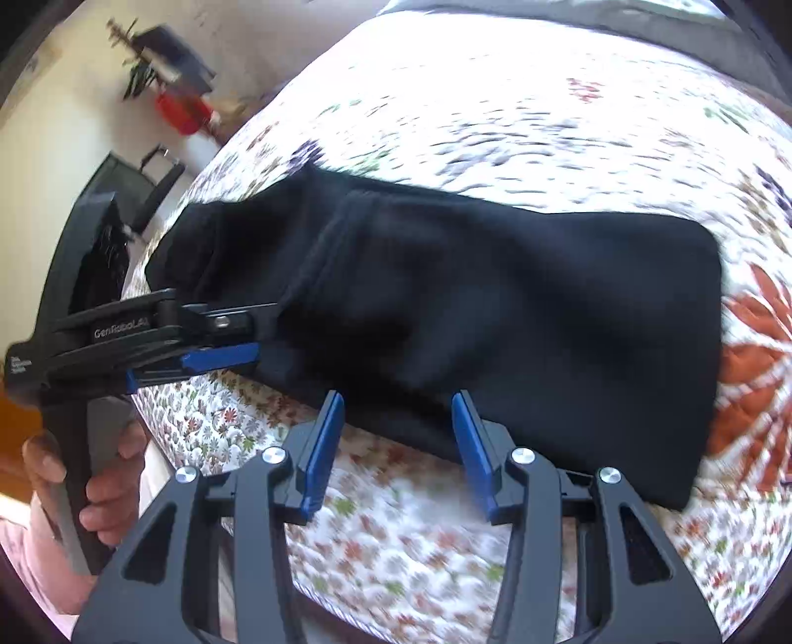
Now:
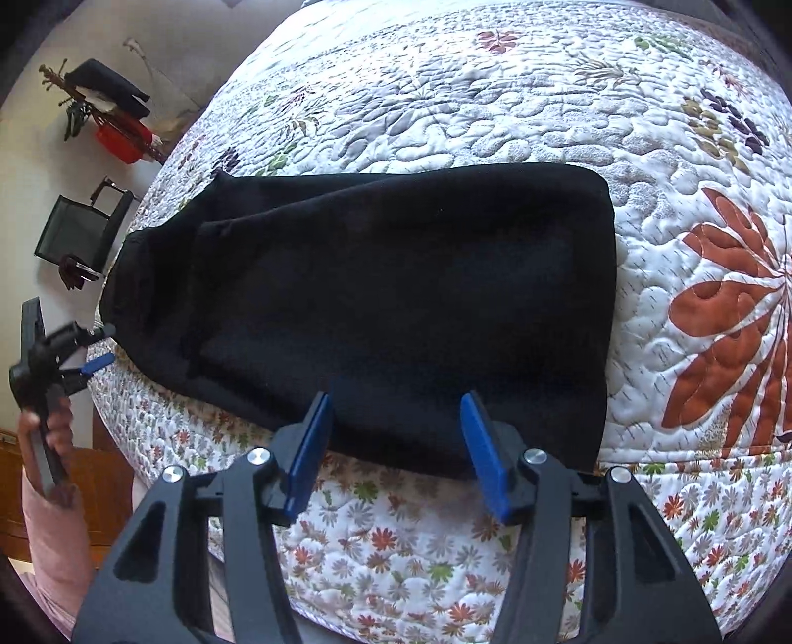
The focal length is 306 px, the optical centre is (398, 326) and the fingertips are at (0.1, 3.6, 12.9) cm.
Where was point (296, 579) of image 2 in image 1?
[337, 573]
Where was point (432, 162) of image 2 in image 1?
[530, 199]
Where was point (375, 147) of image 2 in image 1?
[475, 173]
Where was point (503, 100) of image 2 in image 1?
[592, 154]
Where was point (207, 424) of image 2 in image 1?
[261, 407]
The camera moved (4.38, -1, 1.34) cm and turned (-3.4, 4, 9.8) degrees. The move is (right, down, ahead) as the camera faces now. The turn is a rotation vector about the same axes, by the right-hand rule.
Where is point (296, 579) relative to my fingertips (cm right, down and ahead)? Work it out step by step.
Match in image 1: (337, 573)
Lens distortion: too large to triangulate
Depth ≈ 13.9 cm
Right of the camera ≈ -6.6 cm
Down from the camera ≈ 16.4 cm
Offset = (right, down, depth) − fingertips = (-6.6, 16.4, 13.9) − (0.1, 3.6, 12.9) = (-6.7, 12.8, 1.0) cm
Between the fingers? no
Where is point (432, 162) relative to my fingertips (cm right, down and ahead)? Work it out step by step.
Match in image 1: (530, 199)
Lens distortion: too large to triangulate
Depth ≈ 18.4 cm
Right of the camera ≈ 2.3 cm
Down from the camera ≈ -11.1 cm
Offset = (right, down, depth) − fingertips = (2.3, -11.1, 18.4) − (0.1, 3.6, 12.9) = (2.2, -14.7, 5.5) cm
Between the fingers? no
